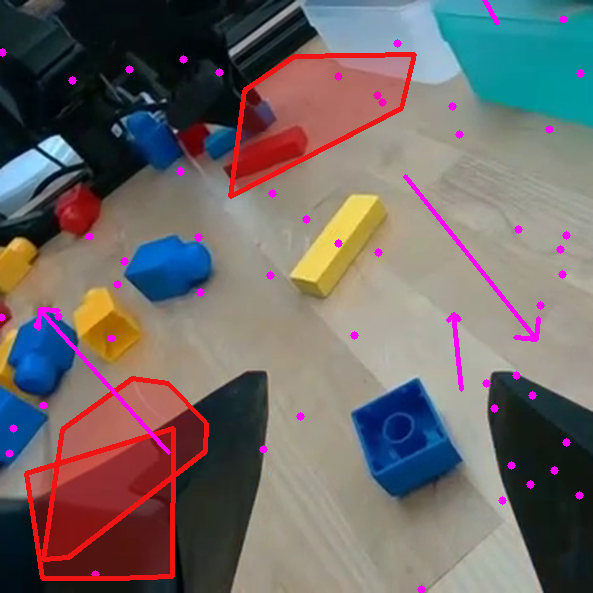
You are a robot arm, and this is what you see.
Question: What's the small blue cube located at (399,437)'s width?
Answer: roughly 1.3 inches

